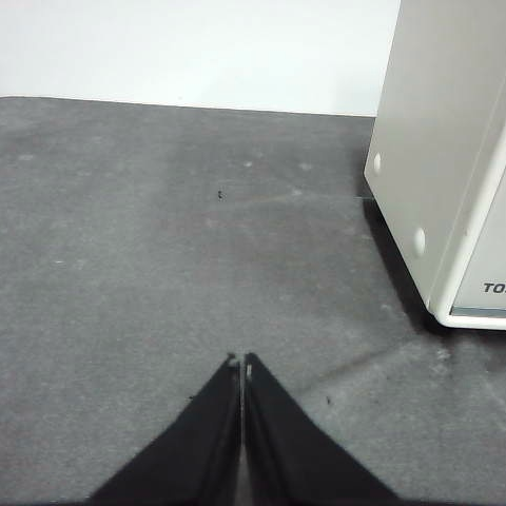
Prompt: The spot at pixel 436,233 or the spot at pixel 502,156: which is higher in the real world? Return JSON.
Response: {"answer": "spot at pixel 502,156"}

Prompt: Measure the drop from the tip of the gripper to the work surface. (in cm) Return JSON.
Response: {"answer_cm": 11.6}

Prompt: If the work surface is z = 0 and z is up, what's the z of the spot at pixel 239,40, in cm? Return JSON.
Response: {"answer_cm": 9.4}

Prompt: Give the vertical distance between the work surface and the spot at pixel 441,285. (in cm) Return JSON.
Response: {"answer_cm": 5.0}

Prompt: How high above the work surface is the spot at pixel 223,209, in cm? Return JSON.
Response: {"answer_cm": 0.0}

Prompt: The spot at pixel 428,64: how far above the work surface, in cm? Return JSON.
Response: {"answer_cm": 14.7}

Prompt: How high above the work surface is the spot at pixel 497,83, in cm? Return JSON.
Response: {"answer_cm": 15.8}

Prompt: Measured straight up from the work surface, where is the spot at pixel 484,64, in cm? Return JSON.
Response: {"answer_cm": 16.3}

